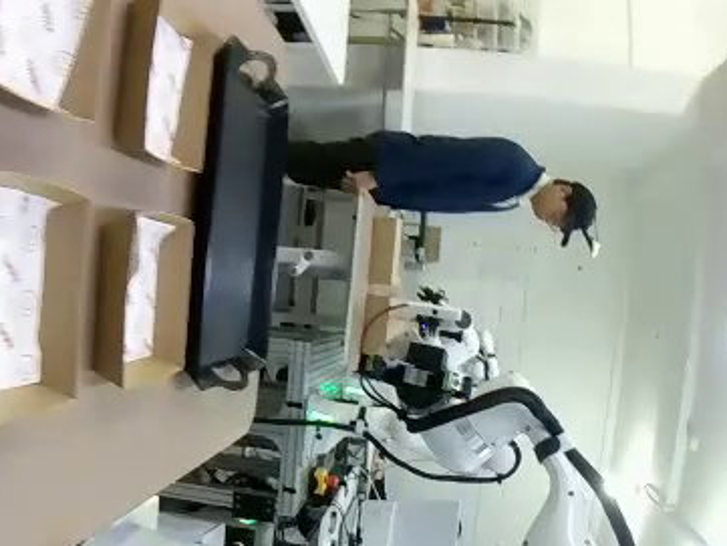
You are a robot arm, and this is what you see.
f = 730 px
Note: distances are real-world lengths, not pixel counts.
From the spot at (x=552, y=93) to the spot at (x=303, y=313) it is 2.19 m.
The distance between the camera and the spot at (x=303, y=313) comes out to 2.92 m.
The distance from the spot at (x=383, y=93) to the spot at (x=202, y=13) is 3.59 m.
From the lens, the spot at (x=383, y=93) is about 4.23 m away.
